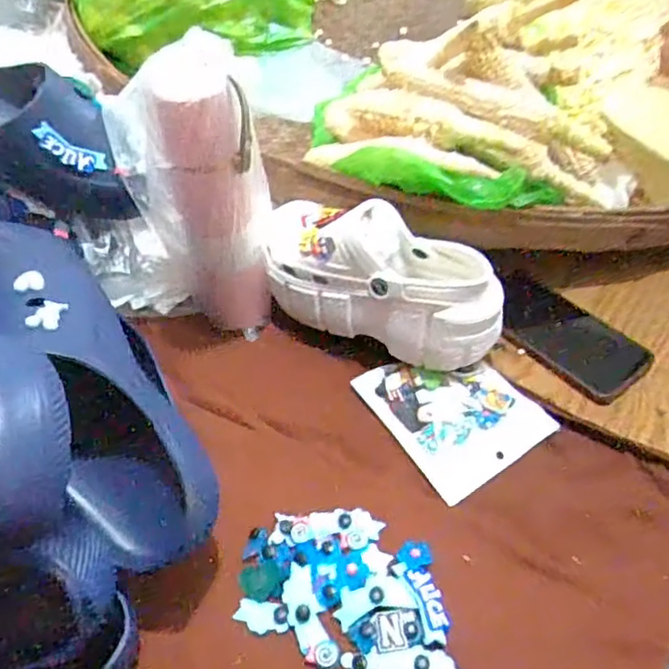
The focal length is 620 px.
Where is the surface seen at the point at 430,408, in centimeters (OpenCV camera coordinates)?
(8.2, 6.3, 52.8)

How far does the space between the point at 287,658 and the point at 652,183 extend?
57.2 centimetres

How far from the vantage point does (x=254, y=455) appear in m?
0.527

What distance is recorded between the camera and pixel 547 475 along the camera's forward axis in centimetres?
50.1

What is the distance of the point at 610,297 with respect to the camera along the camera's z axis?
0.618m

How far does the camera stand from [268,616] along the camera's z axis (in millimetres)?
438

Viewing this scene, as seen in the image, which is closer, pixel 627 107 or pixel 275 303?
pixel 275 303

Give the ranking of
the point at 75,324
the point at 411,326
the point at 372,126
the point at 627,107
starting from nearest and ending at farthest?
the point at 75,324
the point at 411,326
the point at 372,126
the point at 627,107

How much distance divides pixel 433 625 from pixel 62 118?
51.6cm

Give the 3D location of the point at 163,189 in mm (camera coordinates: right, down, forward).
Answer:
(-141, -119, 507)

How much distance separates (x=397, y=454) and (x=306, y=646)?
0.540 feet

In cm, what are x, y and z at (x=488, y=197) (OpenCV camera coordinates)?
(13.5, -12.0, 54.0)

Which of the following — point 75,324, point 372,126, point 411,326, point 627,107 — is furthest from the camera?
point 627,107

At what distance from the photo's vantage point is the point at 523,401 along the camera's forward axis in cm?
52.9

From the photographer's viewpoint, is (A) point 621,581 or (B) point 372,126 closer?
(A) point 621,581

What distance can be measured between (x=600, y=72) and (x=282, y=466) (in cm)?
63.4

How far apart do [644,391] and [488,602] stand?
0.233m

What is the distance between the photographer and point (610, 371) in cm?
54.6

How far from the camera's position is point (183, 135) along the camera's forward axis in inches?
18.18

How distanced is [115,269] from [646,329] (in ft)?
1.673

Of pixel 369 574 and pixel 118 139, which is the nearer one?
pixel 369 574

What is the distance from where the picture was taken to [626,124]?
0.781 m

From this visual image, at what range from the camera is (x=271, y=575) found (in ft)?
1.490
